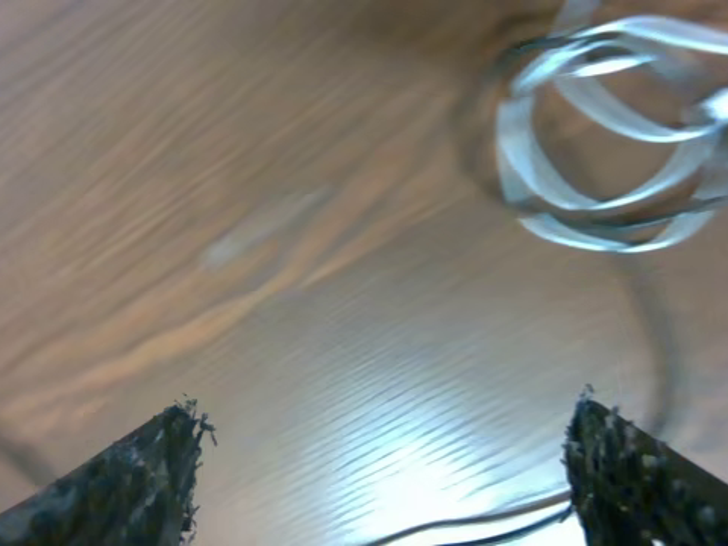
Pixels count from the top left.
Please tell me whether point [469, 43] or point [252, 490] is farther from the camera.
Answer:
The more distant is point [252, 490].
Please tell me whether point [586, 378] or point [166, 486] is farther from the camera.
Answer:
The more distant is point [586, 378].
Give me the range from the camera to point [580, 144].
Answer:
I'd say 25.1 centimetres.
camera to point [455, 519] distance pls
Answer:
About 27.9 centimetres from the camera.
